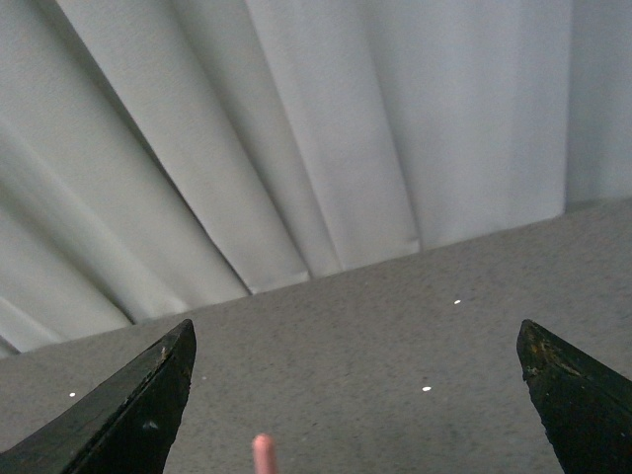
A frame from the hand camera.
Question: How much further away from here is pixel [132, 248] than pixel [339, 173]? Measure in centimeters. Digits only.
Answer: 6.5

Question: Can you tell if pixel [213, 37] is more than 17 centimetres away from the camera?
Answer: Yes.

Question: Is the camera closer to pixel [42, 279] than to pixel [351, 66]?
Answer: No.

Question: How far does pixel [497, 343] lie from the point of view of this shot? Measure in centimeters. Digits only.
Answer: 36.4

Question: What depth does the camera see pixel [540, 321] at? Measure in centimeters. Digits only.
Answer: 36.5

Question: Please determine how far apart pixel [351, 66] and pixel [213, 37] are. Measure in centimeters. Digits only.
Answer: 11.8

